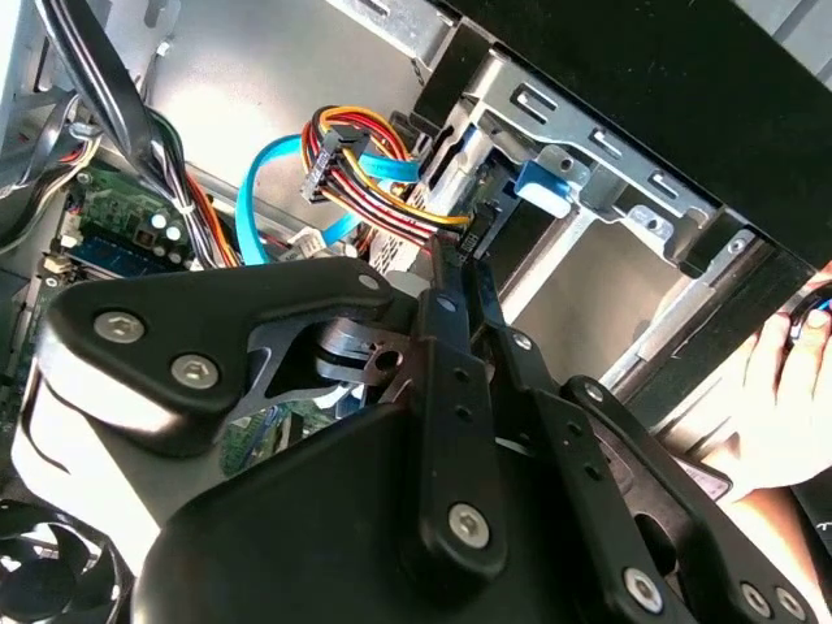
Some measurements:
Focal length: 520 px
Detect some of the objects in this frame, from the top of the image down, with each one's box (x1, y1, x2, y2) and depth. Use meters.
1. black cable bundle: [35, 0, 176, 203]; 0.157 m
2. green motherboard: [62, 168, 194, 277]; 0.293 m

